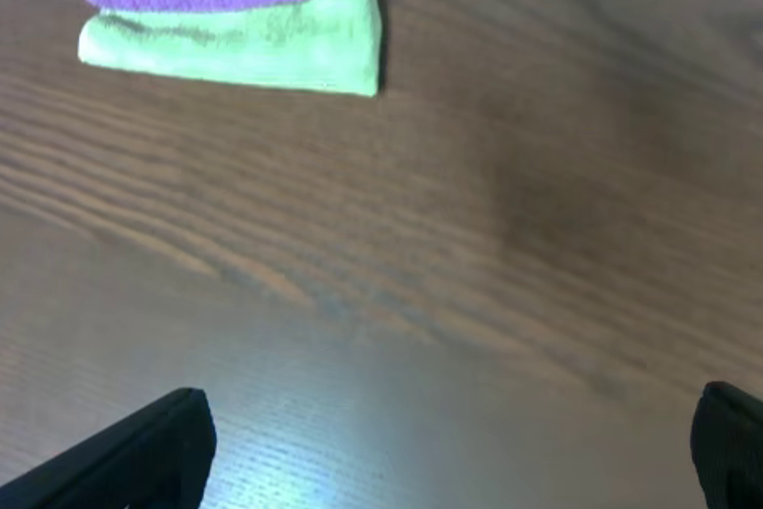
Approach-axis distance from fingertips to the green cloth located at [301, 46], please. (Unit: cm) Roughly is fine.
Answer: 24 centimeters.
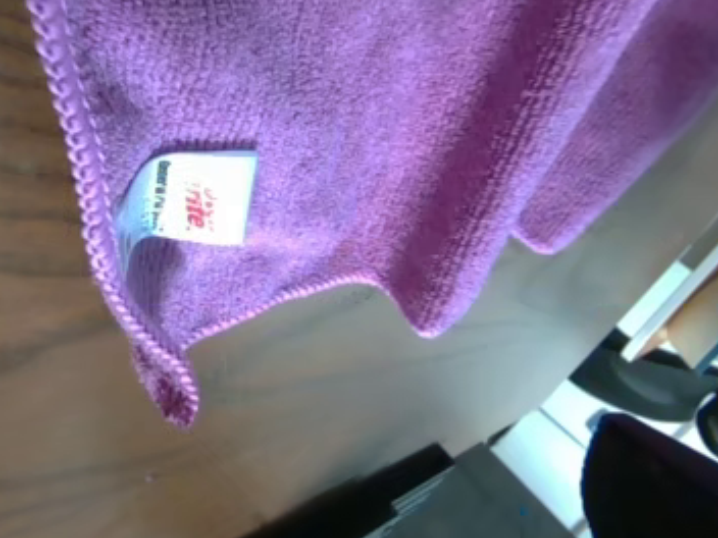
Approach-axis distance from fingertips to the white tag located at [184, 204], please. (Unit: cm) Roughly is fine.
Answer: 5 centimeters.
